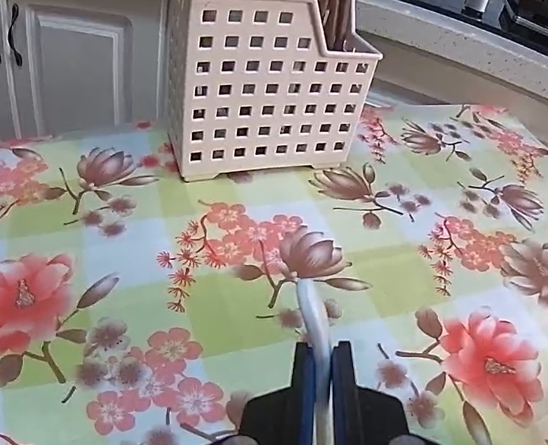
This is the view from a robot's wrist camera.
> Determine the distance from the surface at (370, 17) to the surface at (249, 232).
13.9 inches
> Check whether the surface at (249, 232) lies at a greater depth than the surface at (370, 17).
no
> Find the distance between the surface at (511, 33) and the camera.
22.0 inches
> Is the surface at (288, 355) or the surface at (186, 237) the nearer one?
the surface at (288, 355)
